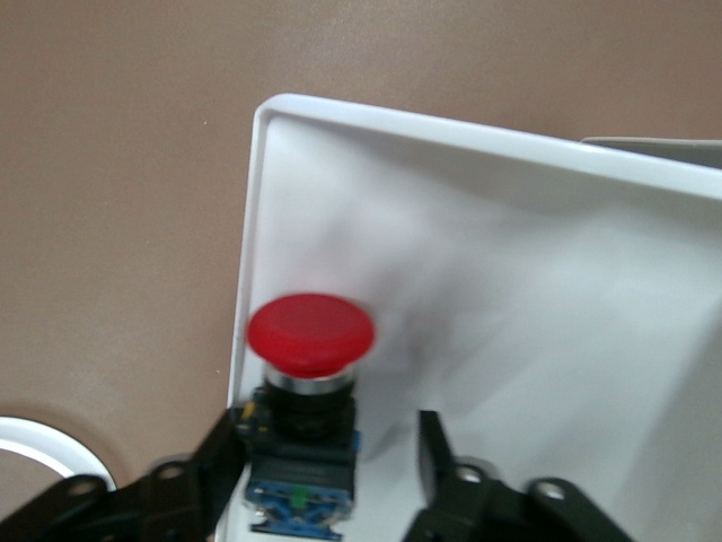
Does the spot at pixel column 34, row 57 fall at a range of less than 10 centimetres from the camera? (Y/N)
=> N
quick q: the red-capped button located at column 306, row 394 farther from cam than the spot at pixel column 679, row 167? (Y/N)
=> Y
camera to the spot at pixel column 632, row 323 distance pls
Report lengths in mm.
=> Maybe 142 millimetres.
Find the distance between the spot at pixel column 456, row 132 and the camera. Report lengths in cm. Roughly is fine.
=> Around 11 centimetres.
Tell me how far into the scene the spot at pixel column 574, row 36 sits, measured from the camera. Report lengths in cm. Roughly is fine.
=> Estimated at 25 centimetres.
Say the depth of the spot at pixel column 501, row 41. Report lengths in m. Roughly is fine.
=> 0.25 metres from the camera.
